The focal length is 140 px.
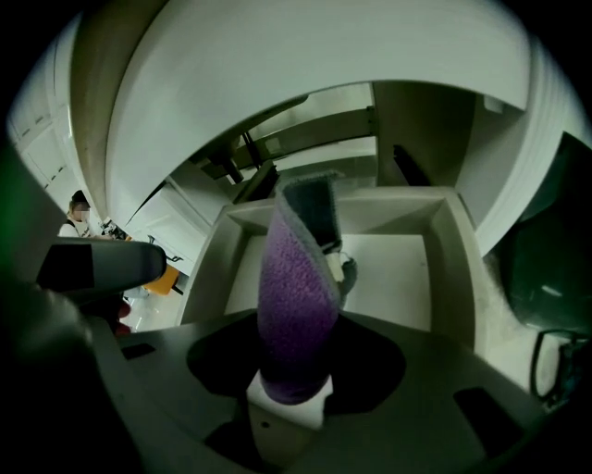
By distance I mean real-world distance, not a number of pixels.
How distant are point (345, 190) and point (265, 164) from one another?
10.09 inches

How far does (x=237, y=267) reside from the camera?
0.184 metres

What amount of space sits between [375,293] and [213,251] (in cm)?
17.7

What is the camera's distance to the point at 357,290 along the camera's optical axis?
12.1cm

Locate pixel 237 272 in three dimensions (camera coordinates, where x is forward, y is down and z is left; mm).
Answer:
(183, 46, 84)

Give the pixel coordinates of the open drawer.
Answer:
[455,269]

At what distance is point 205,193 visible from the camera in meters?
0.156

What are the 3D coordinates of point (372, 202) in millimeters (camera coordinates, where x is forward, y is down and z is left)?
(102, -30, -60)

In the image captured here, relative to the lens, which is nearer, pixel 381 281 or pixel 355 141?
pixel 381 281

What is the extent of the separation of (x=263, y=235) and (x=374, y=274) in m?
0.147

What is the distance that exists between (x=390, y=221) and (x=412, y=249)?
0.039 meters

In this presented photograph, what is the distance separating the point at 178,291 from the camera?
0.790 meters

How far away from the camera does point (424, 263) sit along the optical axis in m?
0.107

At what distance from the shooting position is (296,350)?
67mm

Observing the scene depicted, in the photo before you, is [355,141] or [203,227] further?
[355,141]

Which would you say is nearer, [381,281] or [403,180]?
[381,281]

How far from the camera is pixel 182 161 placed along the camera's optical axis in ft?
0.265

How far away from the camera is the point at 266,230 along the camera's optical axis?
180 mm
